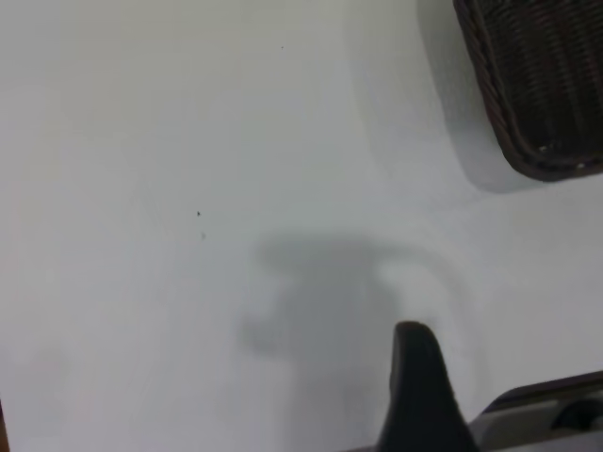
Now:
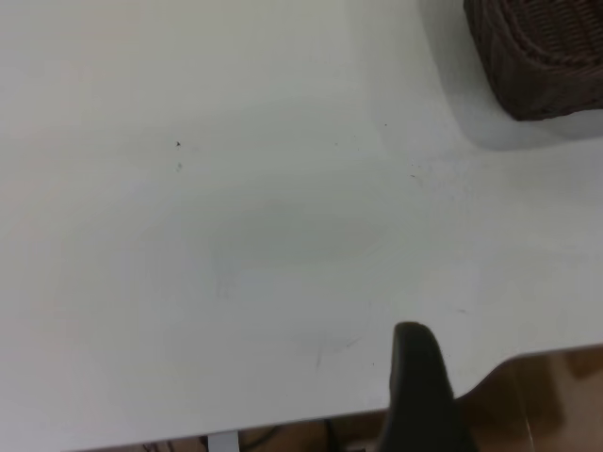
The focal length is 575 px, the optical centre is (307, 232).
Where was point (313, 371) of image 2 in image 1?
[344, 414]
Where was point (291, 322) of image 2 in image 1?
[322, 374]
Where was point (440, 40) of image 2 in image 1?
[442, 69]
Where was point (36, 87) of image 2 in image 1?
[57, 164]
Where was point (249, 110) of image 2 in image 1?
[260, 170]
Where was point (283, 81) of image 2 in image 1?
[288, 134]
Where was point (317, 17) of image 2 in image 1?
[314, 53]
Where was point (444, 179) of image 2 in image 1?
[449, 227]
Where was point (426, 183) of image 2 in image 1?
[432, 233]
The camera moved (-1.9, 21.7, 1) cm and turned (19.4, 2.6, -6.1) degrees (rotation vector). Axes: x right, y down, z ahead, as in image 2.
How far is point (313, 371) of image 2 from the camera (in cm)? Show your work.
Same point in image 1: (344, 414)
Lens distortion: small
With the camera's turn undone = (344, 414) rotated by (-19.4, -2.6, 6.1) degrees = (287, 666)
Parallax in y = 666 - 371 = 295 px
Pixels from centre = 666 - 232 = 434 px
Depth = (focal length · move down - pixels from centre · move ahead) / parallax = (575 · 21.7 - 434 · 1) / 295 = (12477.5 - 434) / 295 = 12043.5 / 295 = 40.8 cm
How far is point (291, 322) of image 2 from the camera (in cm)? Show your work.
Same point in image 1: (322, 374)
Lens distortion: small
With the camera's turn undone = (322, 374) rotated by (-19.4, -2.6, 6.1) degrees = (267, 609)
Parallax in y = 609 - 322 = 287 px
Pixels from centre = 609 - 232 = 377 px
Depth = (focal length · move down - pixels from centre · move ahead) / parallax = (575 · 21.7 - 377 · 1) / 287 = (12477.5 - 377) / 287 = 12100.5 / 287 = 42.2 cm
